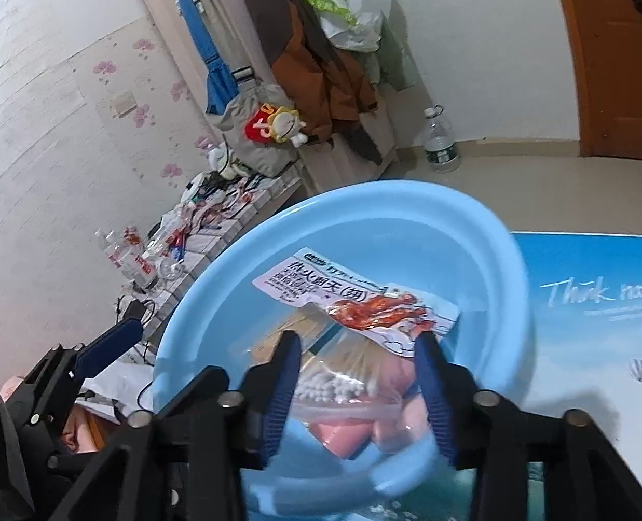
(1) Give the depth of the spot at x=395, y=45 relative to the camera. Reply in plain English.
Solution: The picture puts the spot at x=395, y=45 at a depth of 103.5 centimetres.
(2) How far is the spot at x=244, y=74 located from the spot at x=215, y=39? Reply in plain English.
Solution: The straight-line distance between the spot at x=244, y=74 and the spot at x=215, y=39 is 18.2 centimetres.
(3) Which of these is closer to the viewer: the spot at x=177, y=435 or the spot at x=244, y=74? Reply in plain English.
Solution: Between the spot at x=177, y=435 and the spot at x=244, y=74, the one closer to the camera is the spot at x=177, y=435.
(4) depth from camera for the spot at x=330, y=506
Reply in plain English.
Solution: The spot at x=330, y=506 lies at roughly 9.2 centimetres from the camera.
